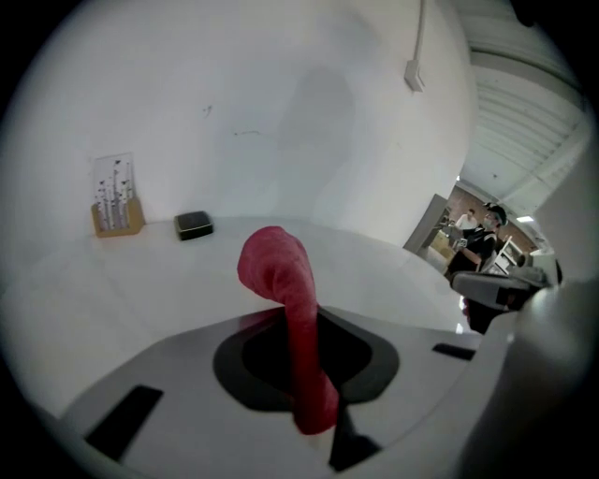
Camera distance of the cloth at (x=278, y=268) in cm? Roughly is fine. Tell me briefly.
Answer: Roughly 9 centimetres from the viewpoint.
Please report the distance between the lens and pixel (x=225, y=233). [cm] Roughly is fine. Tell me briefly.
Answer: About 25 centimetres.
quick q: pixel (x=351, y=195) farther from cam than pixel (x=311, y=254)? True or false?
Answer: true
